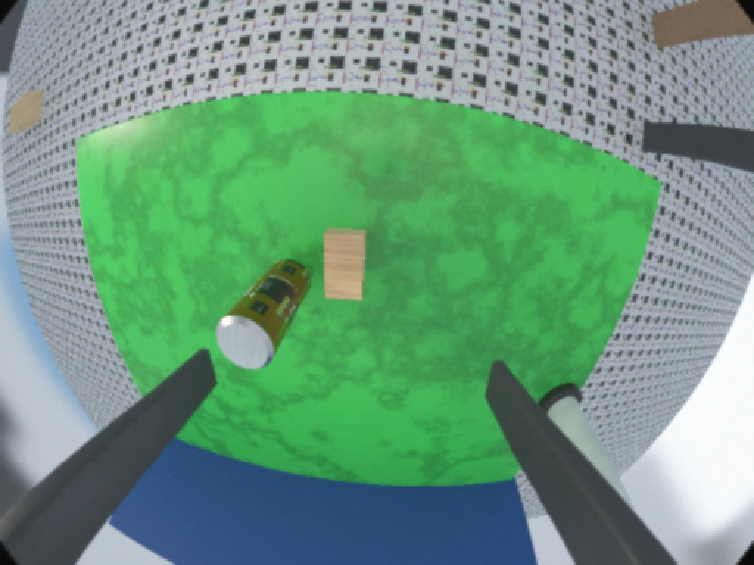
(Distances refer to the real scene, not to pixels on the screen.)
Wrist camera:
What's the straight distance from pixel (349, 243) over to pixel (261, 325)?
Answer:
~4.8 inches
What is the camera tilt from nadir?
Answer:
~25 deg
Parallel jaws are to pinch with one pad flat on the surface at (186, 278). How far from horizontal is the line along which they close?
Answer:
~90 deg
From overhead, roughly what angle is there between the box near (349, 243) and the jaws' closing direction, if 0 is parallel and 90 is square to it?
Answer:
~89 deg
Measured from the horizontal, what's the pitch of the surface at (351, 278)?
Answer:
~0 deg
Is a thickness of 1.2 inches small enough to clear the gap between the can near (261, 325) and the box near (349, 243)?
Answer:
no
